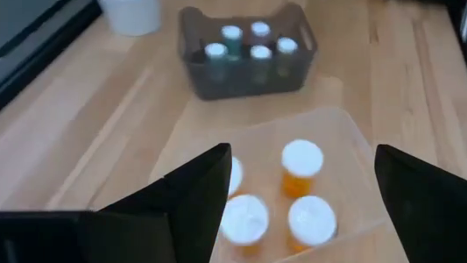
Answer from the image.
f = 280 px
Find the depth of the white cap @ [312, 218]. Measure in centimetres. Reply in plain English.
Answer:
The white cap @ [312, 218] is at a depth of 28.0 cm.
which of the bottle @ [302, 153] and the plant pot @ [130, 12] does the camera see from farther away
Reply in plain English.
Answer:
Out of the bottle @ [302, 153] and the plant pot @ [130, 12], the one further from the camera is the plant pot.
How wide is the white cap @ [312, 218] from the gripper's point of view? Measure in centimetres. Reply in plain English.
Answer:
Edge to edge, the white cap @ [312, 218] spans 4.6 cm.
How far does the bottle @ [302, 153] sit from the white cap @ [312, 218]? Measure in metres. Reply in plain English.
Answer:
distance from the white cap @ [312, 218] to the bottle @ [302, 153] is roughly 0.068 m
